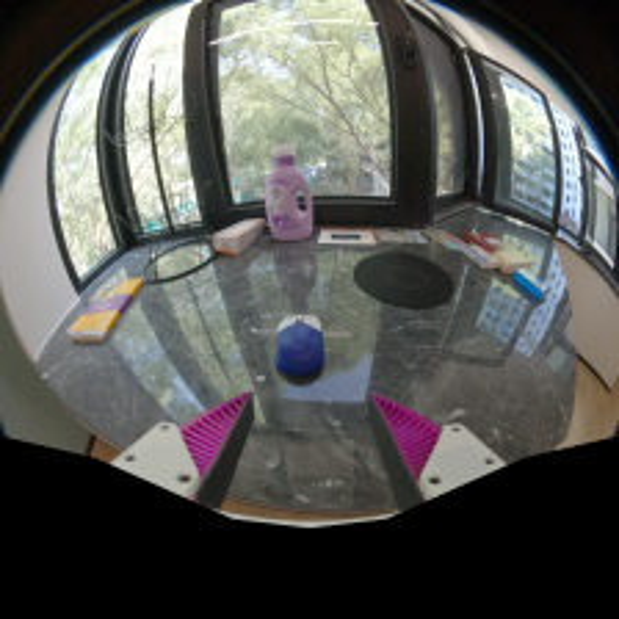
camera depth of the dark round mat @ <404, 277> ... 469 millimeters
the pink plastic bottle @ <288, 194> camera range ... 574 millimeters
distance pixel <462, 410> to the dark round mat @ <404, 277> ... 304 millimeters
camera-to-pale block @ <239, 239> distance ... 604 millimeters
